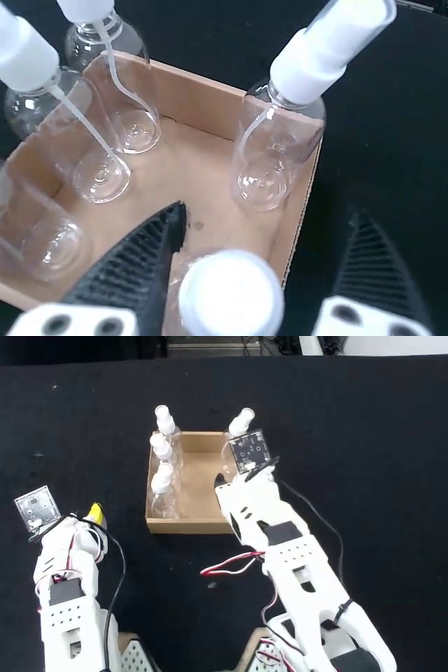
**Question:** Camera-wise, the spot at pixel (214, 56) or the box wall near (298, 218), which is closer?
**Answer:** The box wall near (298, 218).

**Question:** Give me the direct distance from the spot at pixel (59, 255) to the spot at pixel (180, 57).
**Answer:** Approx. 17.4 centimeters.

**Question:** From the camera's viewpoint, is the spot at pixel (62, 115) closer in than the spot at pixel (68, 208)? True or false?
**Answer:** True.

**Question:** From the camera's point of view, is the spot at pixel (59, 255) or the spot at pixel (180, 57) farther away?
**Answer:** The spot at pixel (180, 57).

